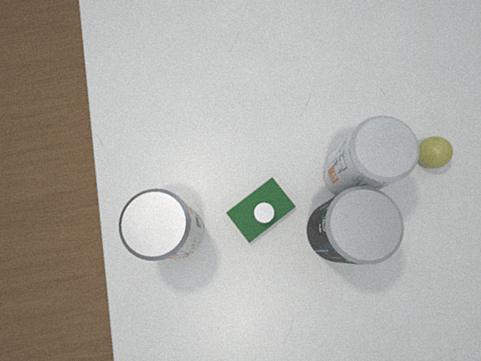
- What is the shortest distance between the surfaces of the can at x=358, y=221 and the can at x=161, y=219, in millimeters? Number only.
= 125
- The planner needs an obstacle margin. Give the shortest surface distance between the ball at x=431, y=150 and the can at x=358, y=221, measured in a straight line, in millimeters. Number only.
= 97
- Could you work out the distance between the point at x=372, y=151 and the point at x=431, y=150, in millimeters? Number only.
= 136
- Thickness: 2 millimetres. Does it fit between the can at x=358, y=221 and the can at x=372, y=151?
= yes
